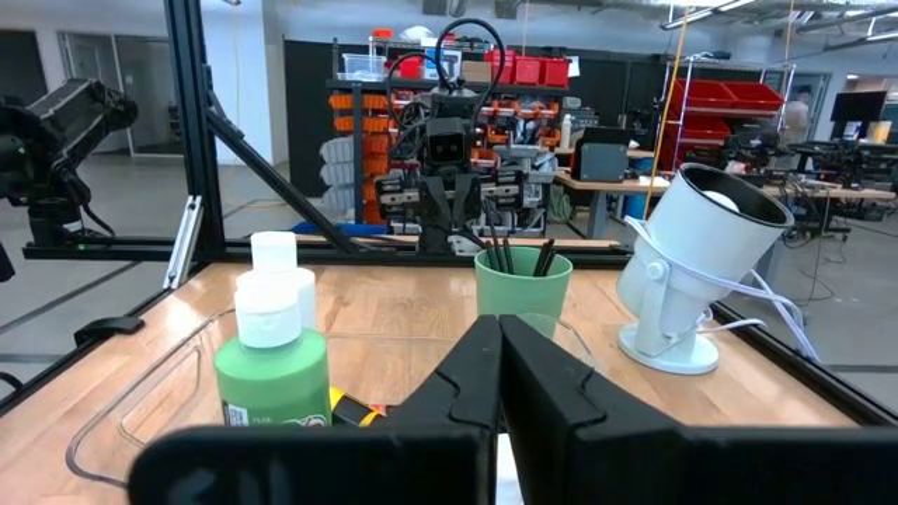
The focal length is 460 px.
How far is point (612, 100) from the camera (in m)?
3.622
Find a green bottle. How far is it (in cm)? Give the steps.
Position in the image: (272, 359)
Endpoints: (216, 356), (326, 349)
Span in the image = √((326 − 216)² + (356 − 349)²) = 110 px
True span ≈ 4.8 cm
Depth = focal length × true span ÷ span in the image = 460 × 4.8 ÷ 110 = 20.1 cm
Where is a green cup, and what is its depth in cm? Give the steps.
Position in the image: (522, 293)
Endpoints: (476, 279), (567, 284)
Span in the image = √((567 − 476)² + (284 − 279)²) = 91 px
True span ≈ 7.6 cm
Depth = focal length × true span ÷ span in the image = 460 × 7.6 ÷ 91 = 38.4 cm
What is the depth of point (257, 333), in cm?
19.8
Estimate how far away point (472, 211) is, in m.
0.544
